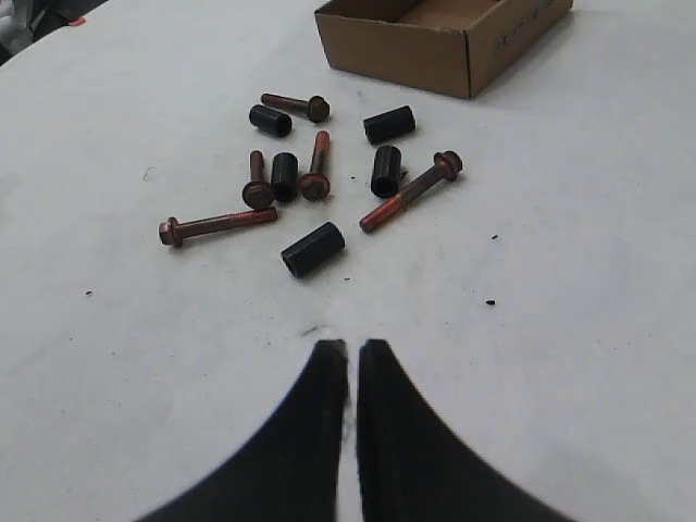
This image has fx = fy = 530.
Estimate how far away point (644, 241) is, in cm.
27.5
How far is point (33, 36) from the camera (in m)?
1.611
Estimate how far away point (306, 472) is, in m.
0.070
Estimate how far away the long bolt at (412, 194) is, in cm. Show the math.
Real size ≈ 7.4 cm
Endpoints: (370, 232), (458, 155)
Apparent size = √((458 - 370)² + (232 - 155)²) = 117 px
Distance from the camera = focal length × real size / apparent size = 530 × 7.4 / 117 = 33.5 cm
